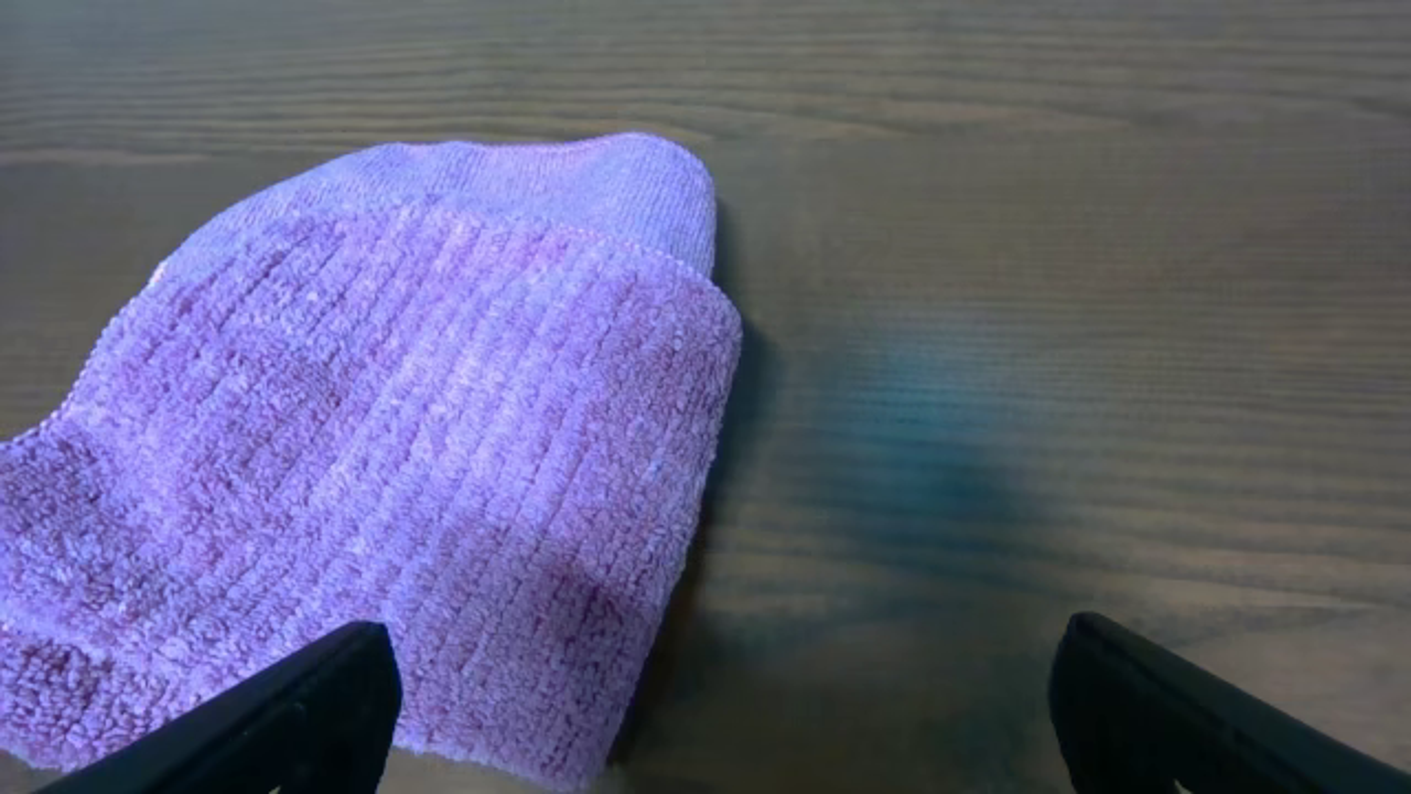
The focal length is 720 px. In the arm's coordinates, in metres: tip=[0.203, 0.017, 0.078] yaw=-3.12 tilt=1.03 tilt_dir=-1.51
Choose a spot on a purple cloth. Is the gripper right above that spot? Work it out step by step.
Purple cloth: at (384, 426)
Where the gripper would land: (734, 740)
Offset right in the picture ≈ -0.076 m
Offset up in the picture ≈ 0.059 m
Picture right, in the arm's axes = (cos(yaw), sin(yaw)) = (cos(-3.12), sin(-3.12)) = (-1.000, -0.022)
Picture up, in the arm's axes = (-sin(yaw), cos(yaw)) = (0.022, -1.000)
Move = offset right × picture right + offset up × picture up = -0.076 × (-1.000, -0.022) + 0.059 × (0.022, -1.000) = (0.077, -0.057) m
Goal = tip + move = (0.203, 0.017) + (0.077, -0.057) = (0.280, -0.040) m
Distance to move = √(0.077² + (-0.057)²) = 0.096 m
Lined up (within 0.02 m)? 0.096 ≥ 0.02, so no
